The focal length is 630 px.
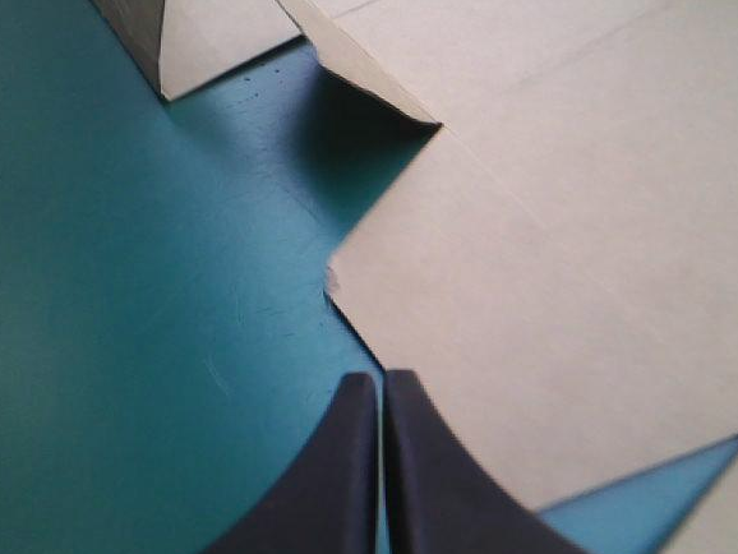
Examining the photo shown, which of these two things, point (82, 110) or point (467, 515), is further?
point (82, 110)

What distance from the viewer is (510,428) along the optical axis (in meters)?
0.25

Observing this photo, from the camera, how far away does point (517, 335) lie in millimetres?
262

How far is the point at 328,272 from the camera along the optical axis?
0.28 metres

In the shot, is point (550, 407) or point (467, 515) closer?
point (467, 515)

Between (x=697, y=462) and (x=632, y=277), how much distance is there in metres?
0.08

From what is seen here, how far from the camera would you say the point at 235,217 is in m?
0.29

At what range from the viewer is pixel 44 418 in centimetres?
24.9

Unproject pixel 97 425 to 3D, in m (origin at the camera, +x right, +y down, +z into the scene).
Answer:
(-0.104, 0.057, 0.247)

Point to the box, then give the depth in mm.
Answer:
(571,285), 273 mm

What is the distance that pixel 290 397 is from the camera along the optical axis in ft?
0.83

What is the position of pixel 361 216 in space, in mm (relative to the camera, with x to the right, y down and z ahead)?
(-3, -28, 289)

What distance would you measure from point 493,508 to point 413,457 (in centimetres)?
1.5

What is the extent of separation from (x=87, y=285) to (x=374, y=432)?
216 mm

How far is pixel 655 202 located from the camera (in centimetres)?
29.2

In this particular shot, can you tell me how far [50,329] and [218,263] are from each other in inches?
2.84

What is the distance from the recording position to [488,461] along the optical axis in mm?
240

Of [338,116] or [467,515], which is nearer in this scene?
[467,515]
